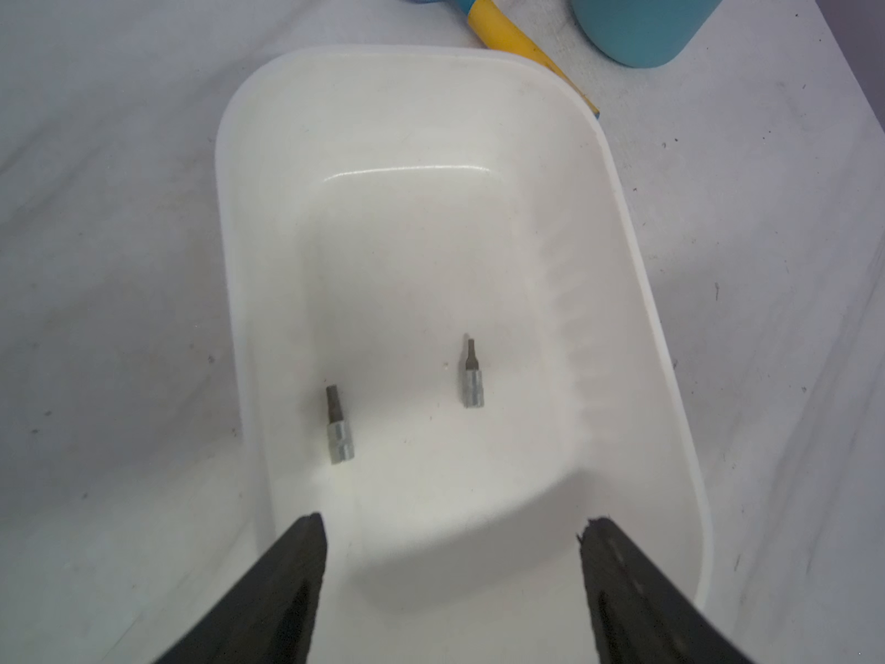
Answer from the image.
forward distance from the gripper tips along the tool axis to the storage box near (397, 115) ... 14.6 centimetres
